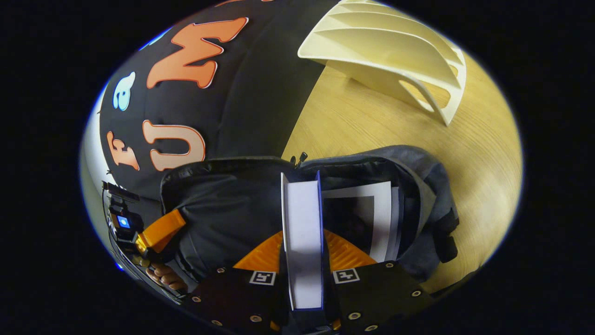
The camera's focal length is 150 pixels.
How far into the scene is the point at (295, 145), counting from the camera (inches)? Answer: 24.2
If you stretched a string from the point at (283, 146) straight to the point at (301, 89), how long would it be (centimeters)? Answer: 31.9
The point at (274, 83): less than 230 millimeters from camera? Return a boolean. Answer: False
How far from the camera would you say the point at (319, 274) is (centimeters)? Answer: 10.3
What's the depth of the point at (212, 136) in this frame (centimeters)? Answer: 51.7
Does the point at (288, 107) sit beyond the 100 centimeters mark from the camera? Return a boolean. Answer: False
